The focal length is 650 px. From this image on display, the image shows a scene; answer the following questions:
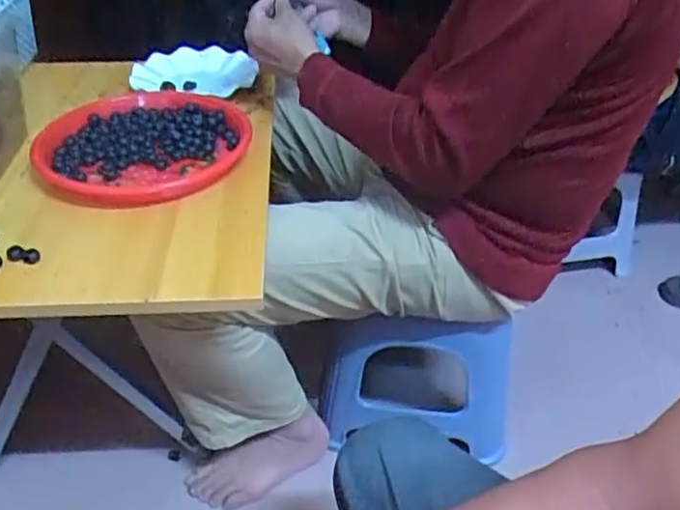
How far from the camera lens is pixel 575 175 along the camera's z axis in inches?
29.25

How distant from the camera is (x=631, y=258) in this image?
4.660 feet

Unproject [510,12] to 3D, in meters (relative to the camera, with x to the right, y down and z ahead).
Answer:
(0.180, -0.256, 0.683)

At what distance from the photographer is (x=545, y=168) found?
0.73m

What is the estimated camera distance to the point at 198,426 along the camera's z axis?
0.89 meters

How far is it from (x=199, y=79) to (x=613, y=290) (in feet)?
3.11

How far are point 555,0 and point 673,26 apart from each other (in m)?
0.17

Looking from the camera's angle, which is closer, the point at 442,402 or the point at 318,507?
the point at 318,507

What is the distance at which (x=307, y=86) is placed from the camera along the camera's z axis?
0.75m

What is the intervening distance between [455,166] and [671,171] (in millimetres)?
838

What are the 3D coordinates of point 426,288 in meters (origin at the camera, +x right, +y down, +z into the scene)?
(0.106, 0.041, 0.791)

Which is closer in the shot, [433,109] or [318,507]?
[433,109]

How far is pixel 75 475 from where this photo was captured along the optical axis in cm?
100.3

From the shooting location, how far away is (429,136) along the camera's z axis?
0.68 metres

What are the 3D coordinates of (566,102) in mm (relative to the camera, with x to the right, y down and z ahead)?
(235, -158, 673)

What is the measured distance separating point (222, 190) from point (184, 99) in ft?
0.62

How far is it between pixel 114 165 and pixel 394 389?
71.0 cm

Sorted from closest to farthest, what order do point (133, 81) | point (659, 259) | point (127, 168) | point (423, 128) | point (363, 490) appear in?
1. point (363, 490)
2. point (423, 128)
3. point (127, 168)
4. point (133, 81)
5. point (659, 259)

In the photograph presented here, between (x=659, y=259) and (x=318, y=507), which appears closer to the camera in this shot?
(x=318, y=507)

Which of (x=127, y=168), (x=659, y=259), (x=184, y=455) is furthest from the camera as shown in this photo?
(x=659, y=259)

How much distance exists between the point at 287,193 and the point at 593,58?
0.62 m

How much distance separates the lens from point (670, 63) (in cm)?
70.0

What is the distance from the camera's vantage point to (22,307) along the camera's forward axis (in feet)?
1.92
